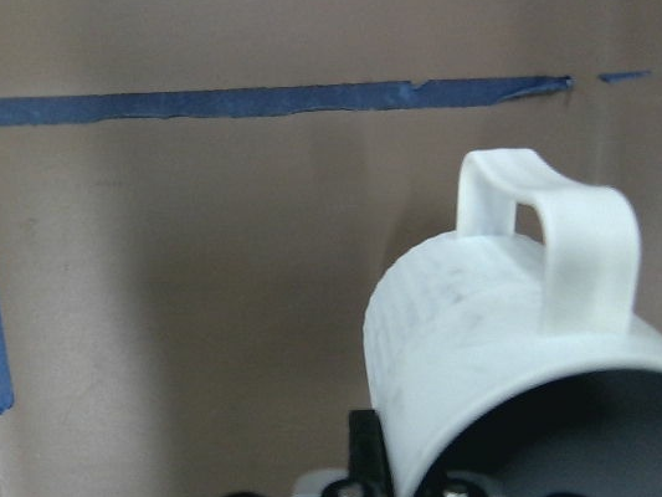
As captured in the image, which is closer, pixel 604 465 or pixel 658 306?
pixel 604 465

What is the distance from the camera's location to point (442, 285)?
0.166 m

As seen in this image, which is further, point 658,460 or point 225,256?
point 225,256

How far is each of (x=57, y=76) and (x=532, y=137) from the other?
0.177 meters

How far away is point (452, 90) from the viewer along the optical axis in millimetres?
216

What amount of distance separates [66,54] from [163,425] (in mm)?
149

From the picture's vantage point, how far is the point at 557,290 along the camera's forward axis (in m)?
0.131

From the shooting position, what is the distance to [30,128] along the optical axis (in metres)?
0.218

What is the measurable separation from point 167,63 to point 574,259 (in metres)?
0.158

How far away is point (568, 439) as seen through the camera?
0.180 metres

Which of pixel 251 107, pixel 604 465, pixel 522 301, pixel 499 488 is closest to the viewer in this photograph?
pixel 499 488

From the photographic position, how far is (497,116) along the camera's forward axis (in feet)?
0.713

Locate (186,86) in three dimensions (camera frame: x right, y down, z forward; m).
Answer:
(-0.053, -0.060, 0.216)

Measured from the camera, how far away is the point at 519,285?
154 mm

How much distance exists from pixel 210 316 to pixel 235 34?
107mm

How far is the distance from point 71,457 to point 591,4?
27.1 cm

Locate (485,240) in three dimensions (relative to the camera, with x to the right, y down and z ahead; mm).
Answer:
(49, -3, 186)

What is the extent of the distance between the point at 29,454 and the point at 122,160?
0.130 metres

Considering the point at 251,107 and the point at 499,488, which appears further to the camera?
the point at 251,107

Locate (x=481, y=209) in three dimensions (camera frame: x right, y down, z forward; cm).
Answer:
(4.9, -1.3, 18.9)

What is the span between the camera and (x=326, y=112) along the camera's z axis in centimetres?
21.7

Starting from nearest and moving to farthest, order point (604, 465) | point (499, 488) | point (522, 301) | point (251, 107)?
point (499, 488) → point (522, 301) → point (604, 465) → point (251, 107)

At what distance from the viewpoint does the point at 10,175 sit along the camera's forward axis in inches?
8.71
